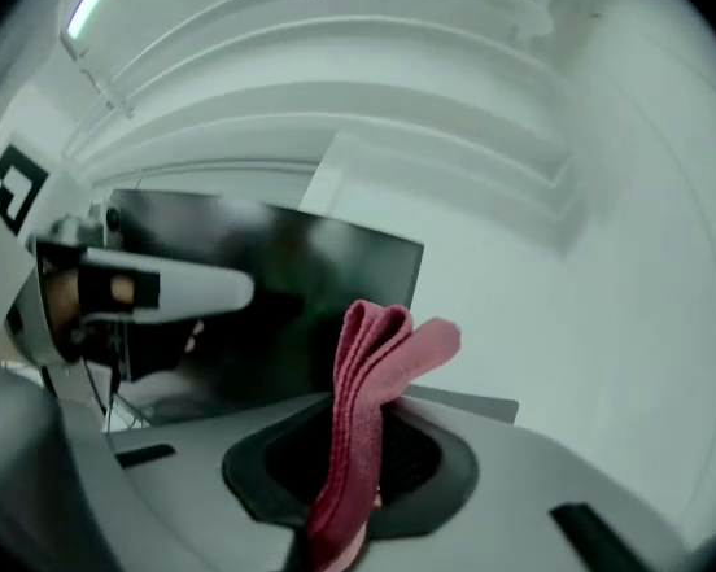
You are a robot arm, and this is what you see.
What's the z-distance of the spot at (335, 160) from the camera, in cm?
62.9 centimeters
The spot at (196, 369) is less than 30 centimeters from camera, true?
yep
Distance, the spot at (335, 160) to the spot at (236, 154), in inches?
26.2 inches
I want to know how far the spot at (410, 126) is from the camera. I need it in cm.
69.1 centimeters
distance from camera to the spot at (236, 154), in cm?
85.1 centimeters
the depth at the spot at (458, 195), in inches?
24.2 inches
